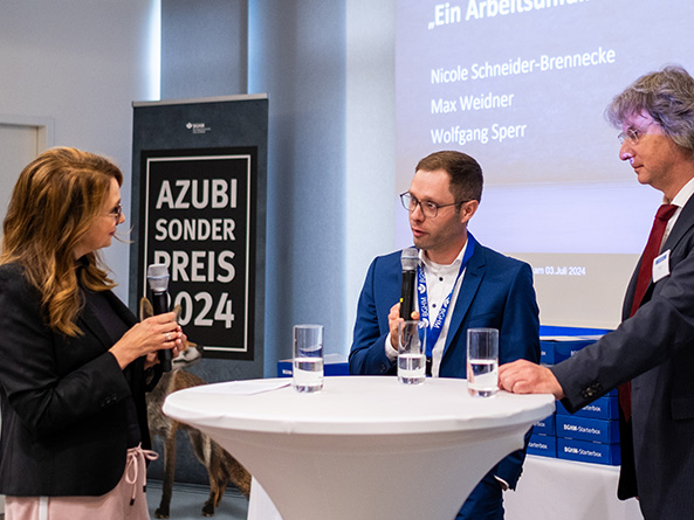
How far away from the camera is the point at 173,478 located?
18.6 ft

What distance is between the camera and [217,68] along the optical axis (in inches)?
235

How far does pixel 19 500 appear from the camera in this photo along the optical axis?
2044mm

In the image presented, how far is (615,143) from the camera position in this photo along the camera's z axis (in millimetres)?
3777

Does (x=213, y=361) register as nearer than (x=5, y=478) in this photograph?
No

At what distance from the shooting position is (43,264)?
2101 mm

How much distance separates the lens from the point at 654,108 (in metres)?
2.19

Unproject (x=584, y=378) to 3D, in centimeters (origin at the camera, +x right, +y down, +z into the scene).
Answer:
(49, 24, 200)

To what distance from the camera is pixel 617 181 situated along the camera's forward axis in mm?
3758

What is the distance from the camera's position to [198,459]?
5601mm

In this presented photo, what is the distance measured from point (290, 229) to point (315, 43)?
1064 millimetres

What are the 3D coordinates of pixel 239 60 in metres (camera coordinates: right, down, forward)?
(-0.64, -1.18, 5.86)

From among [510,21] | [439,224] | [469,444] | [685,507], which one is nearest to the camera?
[469,444]

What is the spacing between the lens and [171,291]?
5.51m

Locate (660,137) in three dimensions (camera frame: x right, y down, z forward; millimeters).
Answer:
(704, -276, 2178)

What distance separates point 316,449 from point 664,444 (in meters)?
0.85

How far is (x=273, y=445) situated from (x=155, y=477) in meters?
4.43

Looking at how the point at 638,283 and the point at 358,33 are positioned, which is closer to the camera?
the point at 638,283

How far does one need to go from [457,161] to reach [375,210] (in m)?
2.72

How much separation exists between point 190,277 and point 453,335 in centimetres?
322

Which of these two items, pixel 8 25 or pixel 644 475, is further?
pixel 8 25

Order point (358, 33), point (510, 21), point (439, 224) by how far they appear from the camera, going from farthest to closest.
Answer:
point (358, 33) > point (510, 21) > point (439, 224)

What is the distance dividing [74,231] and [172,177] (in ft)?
11.2
